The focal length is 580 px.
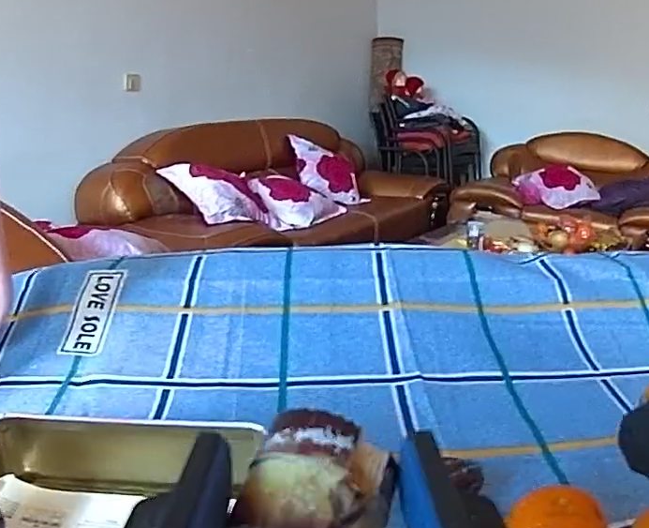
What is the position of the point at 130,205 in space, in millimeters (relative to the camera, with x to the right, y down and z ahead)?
(-825, -255, 2342)

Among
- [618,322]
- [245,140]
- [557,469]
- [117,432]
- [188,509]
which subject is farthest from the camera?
[245,140]

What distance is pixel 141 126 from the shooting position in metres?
2.77

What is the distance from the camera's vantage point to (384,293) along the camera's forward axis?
46.0 cm

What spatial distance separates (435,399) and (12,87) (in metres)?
2.42

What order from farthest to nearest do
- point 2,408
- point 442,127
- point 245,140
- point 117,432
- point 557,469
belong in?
point 442,127 > point 245,140 > point 2,408 > point 557,469 > point 117,432

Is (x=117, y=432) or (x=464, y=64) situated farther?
(x=464, y=64)

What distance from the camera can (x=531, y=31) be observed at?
3.93 meters

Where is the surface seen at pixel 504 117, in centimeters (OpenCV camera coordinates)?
(138.5, -114.0, 418.0)

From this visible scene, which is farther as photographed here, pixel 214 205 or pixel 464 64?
pixel 464 64

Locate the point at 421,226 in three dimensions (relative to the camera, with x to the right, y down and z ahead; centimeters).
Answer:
(57.2, -22.3, 333.7)

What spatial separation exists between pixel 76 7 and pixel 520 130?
321.6 cm

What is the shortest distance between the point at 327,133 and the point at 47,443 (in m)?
3.51

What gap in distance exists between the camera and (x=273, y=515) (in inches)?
4.05

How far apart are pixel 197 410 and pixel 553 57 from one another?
4.31 metres

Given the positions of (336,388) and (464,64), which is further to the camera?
(464,64)

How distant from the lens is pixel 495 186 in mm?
3481

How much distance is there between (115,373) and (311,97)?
12.277 ft

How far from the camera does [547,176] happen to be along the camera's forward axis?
134.14 inches

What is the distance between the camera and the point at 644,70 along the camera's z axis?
356.9cm

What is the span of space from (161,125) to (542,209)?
219.4 cm

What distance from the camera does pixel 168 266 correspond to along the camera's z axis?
1.577ft

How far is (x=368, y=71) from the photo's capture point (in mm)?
4504
